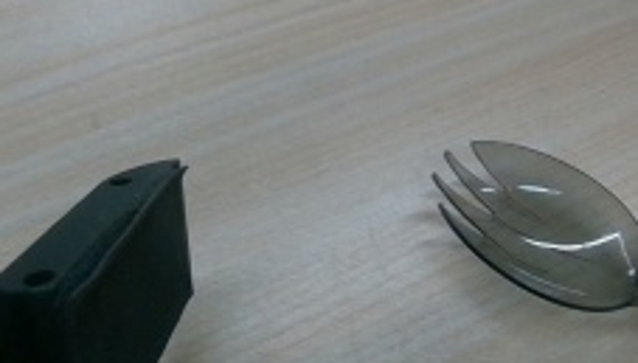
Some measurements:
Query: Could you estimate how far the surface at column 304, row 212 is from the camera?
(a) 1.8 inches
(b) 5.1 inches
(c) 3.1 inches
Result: b
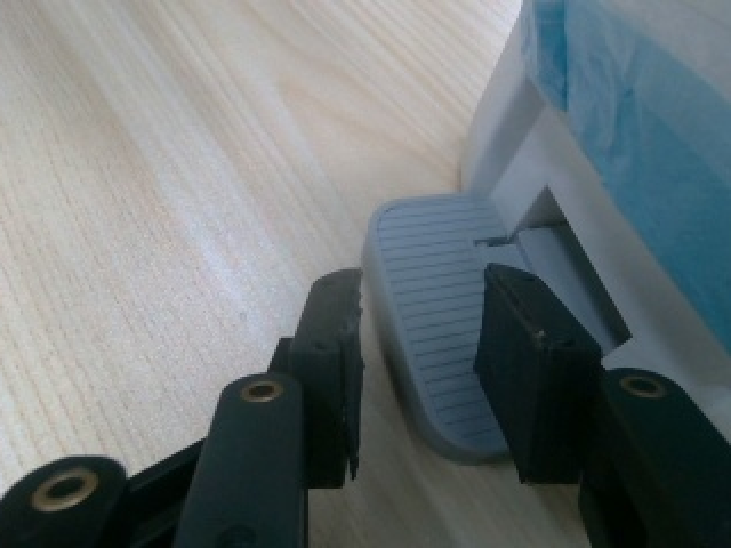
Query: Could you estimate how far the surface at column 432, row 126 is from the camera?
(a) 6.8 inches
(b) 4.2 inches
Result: a
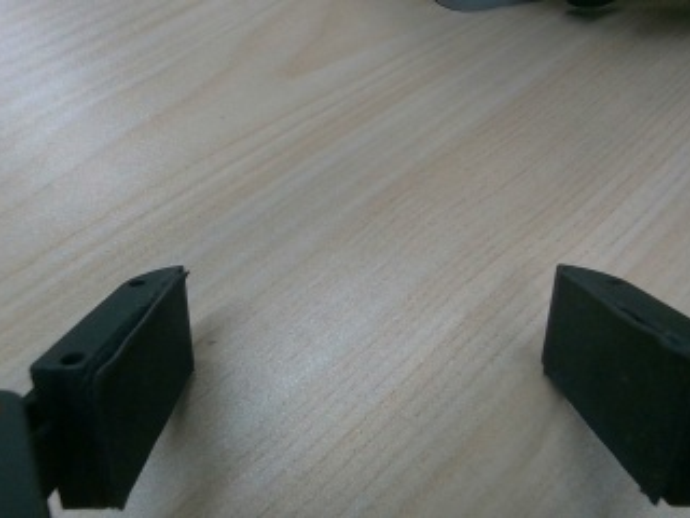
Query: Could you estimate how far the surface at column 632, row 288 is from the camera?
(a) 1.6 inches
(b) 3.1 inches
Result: b
